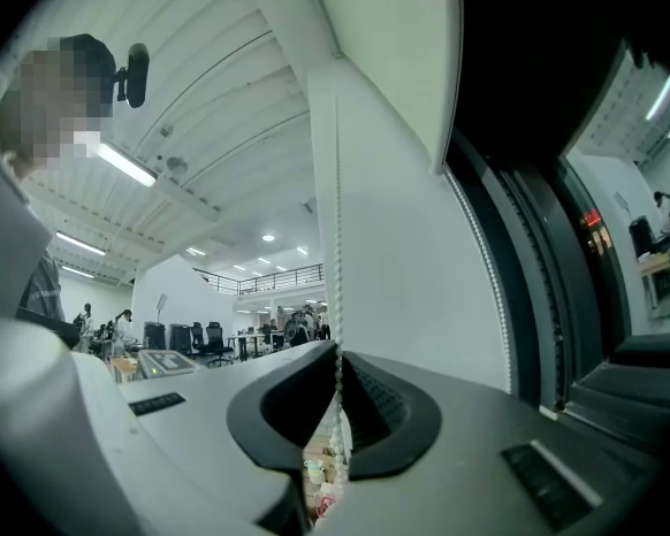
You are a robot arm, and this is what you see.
> Verify: the spot at pixel (x=286, y=245) has smaller depth from the camera than the spot at pixel (x=332, y=250). Yes or no?
no
> In terms of distance to the camera, which is greater: the spot at pixel (x=257, y=295) or the spot at pixel (x=397, y=290)?
the spot at pixel (x=257, y=295)
> What distance is the spot at pixel (x=459, y=330) from the camera at? [meters]
approx. 0.201m
> So how far away from us is the spot at pixel (x=365, y=251) in this picture? [meters]
approx. 0.270m
> Distance from the spot at pixel (x=257, y=260) to the spot at pixel (x=257, y=295)? [meters]
approx. 0.964m
> If I'm looking through this camera, how far away is the spot at pixel (x=257, y=260)? [meters]
approx. 4.330m
